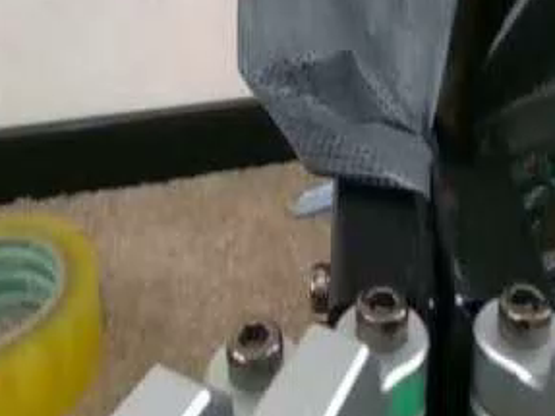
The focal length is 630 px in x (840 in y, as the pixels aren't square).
In camera coordinates, the spot at <497, 384> has a depth of 0.083 m.
In camera coordinates, the spot at <362, 180> has a depth of 0.114 m.
In camera coordinates, the spot at <205, 109> has a depth of 0.532 m.
In camera coordinates, the spot at <184, 285> has a depth of 0.462 m.
